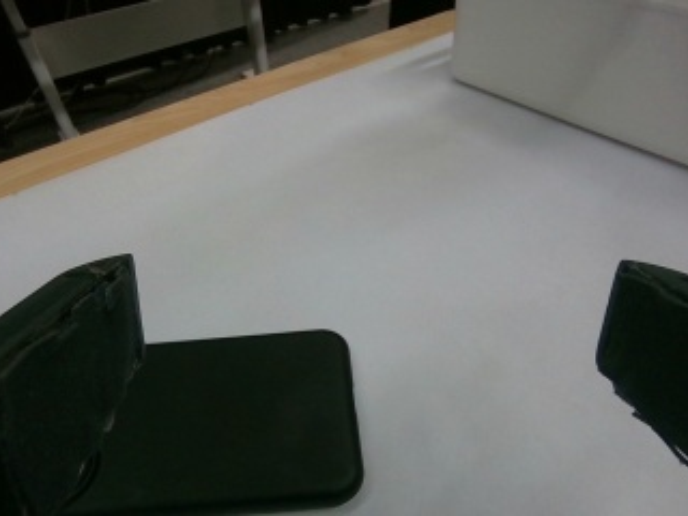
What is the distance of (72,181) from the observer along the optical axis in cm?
33.0

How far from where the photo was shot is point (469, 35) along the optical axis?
393 mm

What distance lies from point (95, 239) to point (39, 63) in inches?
56.01

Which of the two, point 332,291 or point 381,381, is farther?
point 332,291

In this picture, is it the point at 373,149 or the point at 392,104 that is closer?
the point at 373,149

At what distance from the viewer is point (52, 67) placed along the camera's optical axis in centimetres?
140.9

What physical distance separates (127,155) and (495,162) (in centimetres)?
27.6

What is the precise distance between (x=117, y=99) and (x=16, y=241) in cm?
183.2

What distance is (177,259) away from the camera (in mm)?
270

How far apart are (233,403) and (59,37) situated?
1604mm

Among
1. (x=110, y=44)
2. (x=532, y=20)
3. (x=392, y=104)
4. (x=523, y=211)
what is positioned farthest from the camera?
(x=110, y=44)

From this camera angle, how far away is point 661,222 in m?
0.287

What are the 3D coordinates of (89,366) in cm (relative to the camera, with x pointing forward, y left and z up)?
(6.9, 3.9, -1.7)

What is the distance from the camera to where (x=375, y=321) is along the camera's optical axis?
235mm

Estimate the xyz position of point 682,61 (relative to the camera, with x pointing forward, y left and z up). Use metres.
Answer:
(0.292, -0.207, 0.120)

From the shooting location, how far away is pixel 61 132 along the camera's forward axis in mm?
1508

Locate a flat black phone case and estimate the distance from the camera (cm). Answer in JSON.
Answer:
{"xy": [237, 428], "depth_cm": 18.4}

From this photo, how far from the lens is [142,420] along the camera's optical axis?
0.611ft
